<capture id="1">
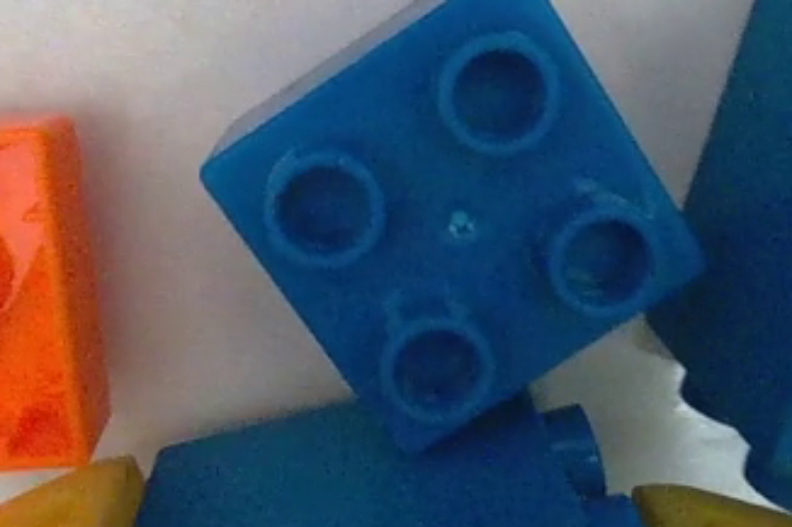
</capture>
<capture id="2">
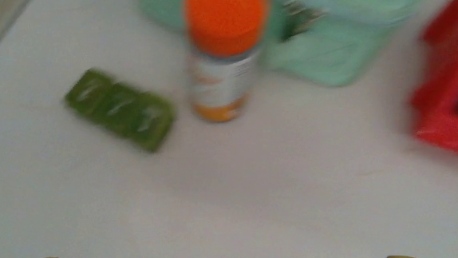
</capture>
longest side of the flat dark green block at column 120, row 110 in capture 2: 92 millimeters
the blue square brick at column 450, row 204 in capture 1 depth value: 79 millimeters
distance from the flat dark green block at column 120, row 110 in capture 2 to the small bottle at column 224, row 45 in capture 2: 113 millimeters
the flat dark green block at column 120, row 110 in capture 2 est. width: 43 millimeters
